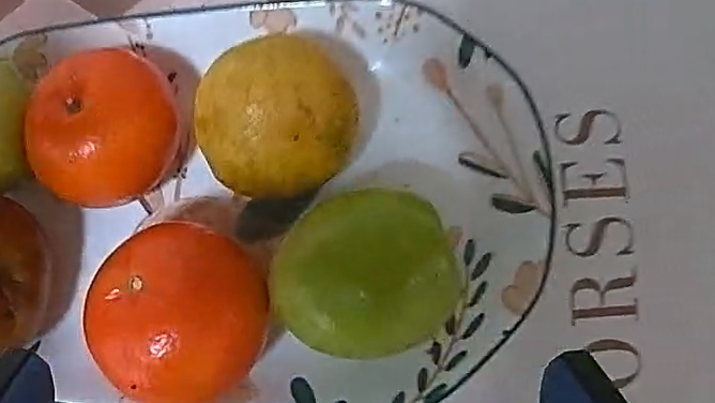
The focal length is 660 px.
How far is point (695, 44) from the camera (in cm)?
25.0
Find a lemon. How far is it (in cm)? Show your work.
Position in the image: (277, 112)
Edge pixels: (194, 115), (358, 115)
Size in pixels = 358 - 194 = 164 px
Real size ≈ 5.5 cm
Distance = focal length * real size / size in pixels = 660 * 5.5 / 164 = 22.1 cm
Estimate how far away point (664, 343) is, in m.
0.22
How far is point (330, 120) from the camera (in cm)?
21.7
